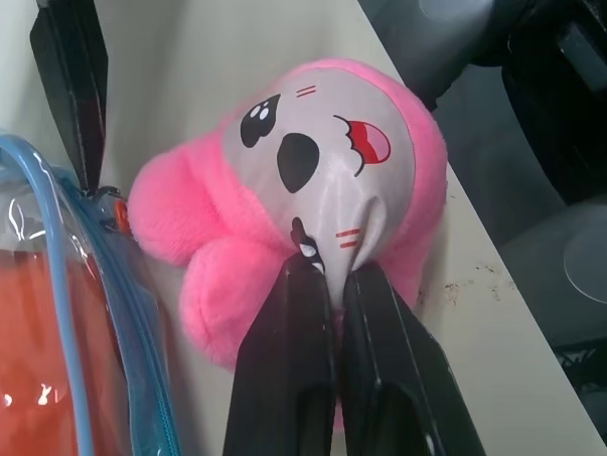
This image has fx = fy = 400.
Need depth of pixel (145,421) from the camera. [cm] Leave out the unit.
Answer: 11.4
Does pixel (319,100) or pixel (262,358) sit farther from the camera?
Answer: pixel (319,100)
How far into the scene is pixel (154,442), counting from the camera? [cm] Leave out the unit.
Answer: 11.5
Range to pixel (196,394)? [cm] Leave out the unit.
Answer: 12.4
